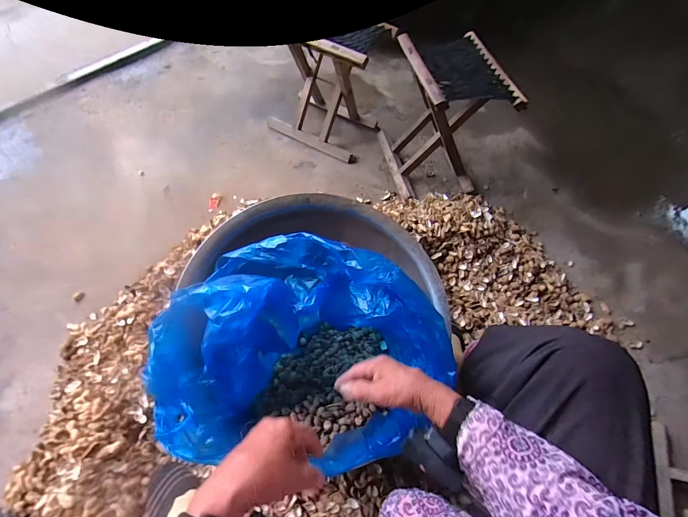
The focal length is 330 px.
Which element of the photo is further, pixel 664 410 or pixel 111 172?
pixel 111 172

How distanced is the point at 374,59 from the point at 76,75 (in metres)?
1.04

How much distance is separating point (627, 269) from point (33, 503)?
4.421 feet

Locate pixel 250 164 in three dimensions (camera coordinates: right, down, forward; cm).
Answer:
(-28.7, -28.8, 101.6)

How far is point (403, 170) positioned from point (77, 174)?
92.7cm

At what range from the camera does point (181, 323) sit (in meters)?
0.46

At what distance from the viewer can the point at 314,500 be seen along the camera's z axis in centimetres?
58.4

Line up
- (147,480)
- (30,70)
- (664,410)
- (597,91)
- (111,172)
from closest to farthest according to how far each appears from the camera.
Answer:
(147,480), (664,410), (111,172), (30,70), (597,91)

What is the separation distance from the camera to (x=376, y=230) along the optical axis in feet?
2.11

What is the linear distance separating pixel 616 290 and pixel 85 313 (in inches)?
50.49

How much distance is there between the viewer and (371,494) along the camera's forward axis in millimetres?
566

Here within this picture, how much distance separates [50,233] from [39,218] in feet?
0.20

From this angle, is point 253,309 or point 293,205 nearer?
point 253,309

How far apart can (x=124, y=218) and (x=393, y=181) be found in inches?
29.99

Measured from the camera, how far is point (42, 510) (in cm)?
55.3

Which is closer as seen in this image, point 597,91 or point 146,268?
point 146,268

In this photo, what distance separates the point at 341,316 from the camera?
0.52 m

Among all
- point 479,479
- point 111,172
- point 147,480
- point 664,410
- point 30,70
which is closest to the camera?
point 479,479

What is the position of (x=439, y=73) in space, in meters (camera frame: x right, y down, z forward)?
(0.257, -0.495, 0.890)

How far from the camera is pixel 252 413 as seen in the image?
494mm

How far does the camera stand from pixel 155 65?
1.16 m

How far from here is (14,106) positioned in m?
1.00

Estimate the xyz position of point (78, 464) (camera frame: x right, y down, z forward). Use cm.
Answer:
(-45.8, 35.5, 57.2)
